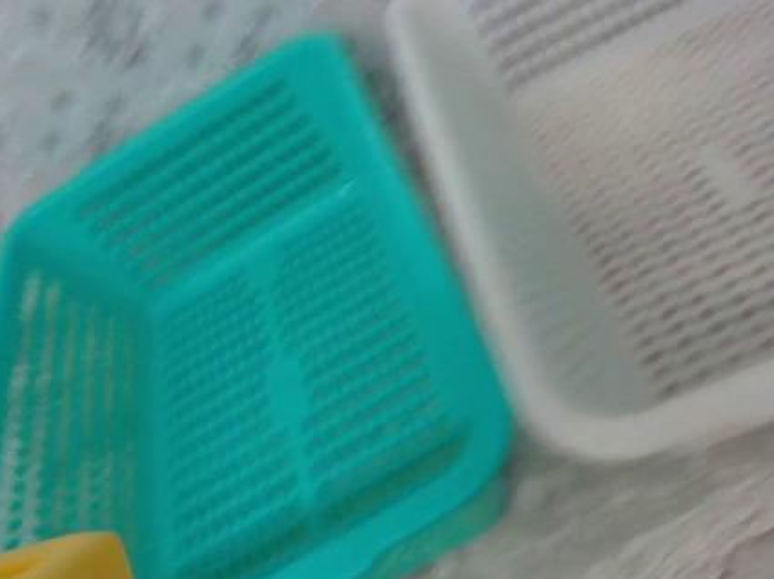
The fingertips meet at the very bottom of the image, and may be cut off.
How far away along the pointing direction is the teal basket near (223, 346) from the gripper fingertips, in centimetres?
34.2 cm
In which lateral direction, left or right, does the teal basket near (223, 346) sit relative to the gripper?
left
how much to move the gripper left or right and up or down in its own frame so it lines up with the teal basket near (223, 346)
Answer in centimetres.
left 15.8 cm, down 16.2 cm
